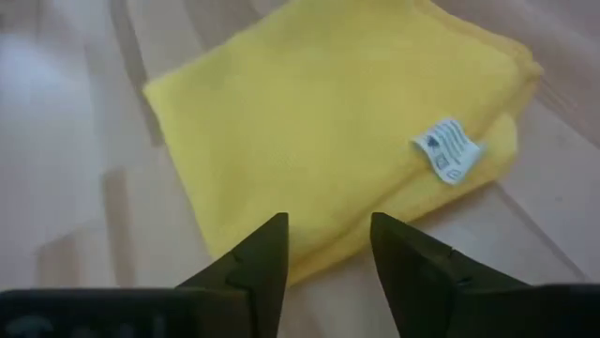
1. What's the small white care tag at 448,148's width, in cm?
2.4 cm wide.
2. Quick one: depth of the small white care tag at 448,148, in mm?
Roughly 121 mm.
